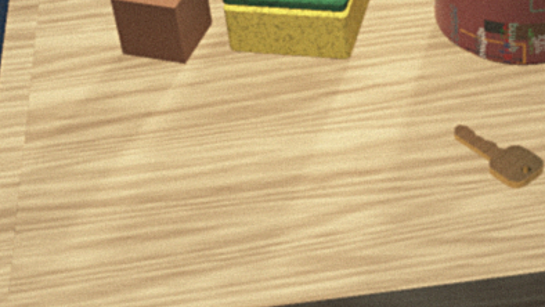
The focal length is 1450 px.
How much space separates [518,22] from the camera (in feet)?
2.022

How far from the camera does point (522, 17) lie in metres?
0.614

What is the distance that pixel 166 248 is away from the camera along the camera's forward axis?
1.900 feet

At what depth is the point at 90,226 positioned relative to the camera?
59.4 cm

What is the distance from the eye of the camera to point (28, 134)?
0.641 meters

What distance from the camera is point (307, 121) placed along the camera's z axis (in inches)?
24.70

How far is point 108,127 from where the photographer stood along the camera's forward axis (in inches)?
25.15
